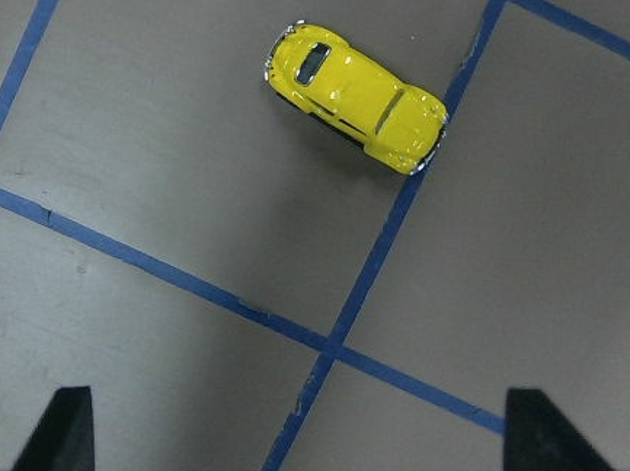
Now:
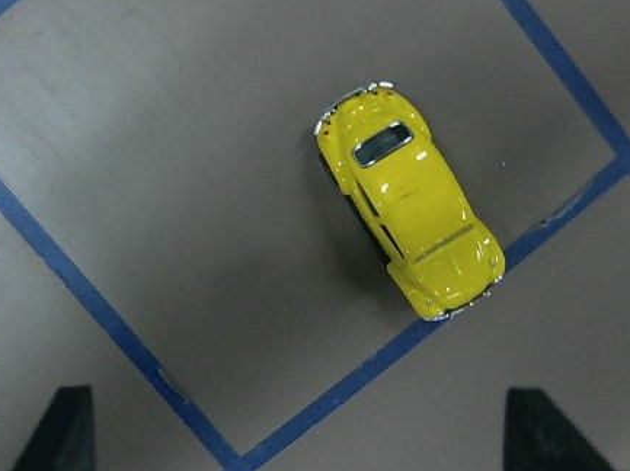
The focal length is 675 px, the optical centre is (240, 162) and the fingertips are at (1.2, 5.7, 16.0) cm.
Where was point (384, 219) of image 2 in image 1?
[339, 114]
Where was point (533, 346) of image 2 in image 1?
[498, 160]
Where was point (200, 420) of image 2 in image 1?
[285, 324]
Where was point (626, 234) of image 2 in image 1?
[527, 46]
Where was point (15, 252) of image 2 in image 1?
[99, 264]
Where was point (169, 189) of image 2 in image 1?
[185, 169]
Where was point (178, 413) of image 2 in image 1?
[267, 326]
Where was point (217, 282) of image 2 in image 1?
[250, 219]
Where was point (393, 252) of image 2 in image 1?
[358, 135]
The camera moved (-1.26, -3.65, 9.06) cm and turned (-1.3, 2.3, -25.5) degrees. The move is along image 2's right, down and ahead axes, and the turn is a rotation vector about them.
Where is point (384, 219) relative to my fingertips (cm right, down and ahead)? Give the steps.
In image 1: (339, 114)
Lens distortion: small
With the camera's turn undone = (339, 114) rotated by (1.3, -2.3, 25.5) degrees = (327, 141)
Parallax in y = 141 - 219 = -78 px
Pixels from centre = 141 - 162 = -21 px
Depth = (focal length * move down - pixels from centre * move ahead) / parallax = (675 * (-3.65) - (-21) * 9.06) / (-78) = (-2463.75 - (-190.26)) / (-78) = -2273.49 / (-78) = 29.1 cm
Right of the camera = (x - centre x) * depth / focal length = (384 - 240) * 29.1 / 675 = 6.2 cm
Down from the camera = (y - centre y) * depth / focal length = (219 - 162) * 29.1 / 675 = 2.5 cm
Offset = (right, down, depth) - fingertips = (6.2, 2.5, 29.1) - (1.2, 5.7, 16.0) = (5.0, -3.2, 13.1) cm
Between the fingers? no
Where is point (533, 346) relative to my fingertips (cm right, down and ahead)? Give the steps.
In image 1: (498, 160)
Lens distortion: small
With the camera's turn undone = (498, 160) rotated by (1.3, -2.3, 25.5) degrees = (447, 249)
Parallax in y = 249 - 346 = -97 px
Pixels from centre = 249 - 162 = 87 px
Depth = (focal length * move down - pixels from centre * move ahead) / parallax = (675 * (-3.65) - 87 * 9.06) / (-97) = (-2463.75 - 788.22) / (-97) = -3251.97 / (-97) = 33.5 cm
Right of the camera = (x - centre x) * depth / focal length = (533 - 240) * 33.5 / 675 = 14.5 cm
Down from the camera = (y - centre y) * depth / focal length = (346 - 162) * 33.5 / 675 = 9.1 cm
Offset = (right, down, depth) - fingertips = (14.5, 9.1, 33.5) - (1.2, 5.7, 16.0) = (13.3, 3.4, 17.5) cm
Between the fingers? no
